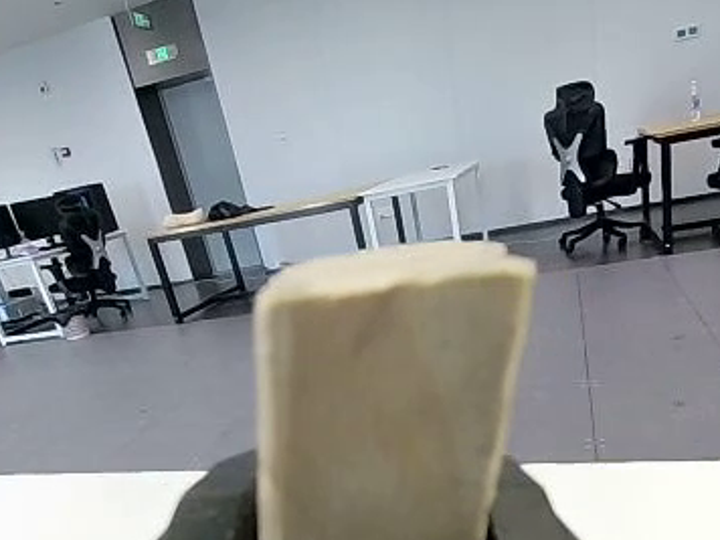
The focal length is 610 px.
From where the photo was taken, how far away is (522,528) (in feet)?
0.206

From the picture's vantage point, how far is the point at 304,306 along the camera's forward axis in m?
0.057

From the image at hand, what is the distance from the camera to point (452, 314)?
58mm

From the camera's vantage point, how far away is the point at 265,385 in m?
0.058

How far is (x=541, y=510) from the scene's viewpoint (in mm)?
66

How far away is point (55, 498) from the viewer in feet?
1.547

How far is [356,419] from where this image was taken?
0.058 meters
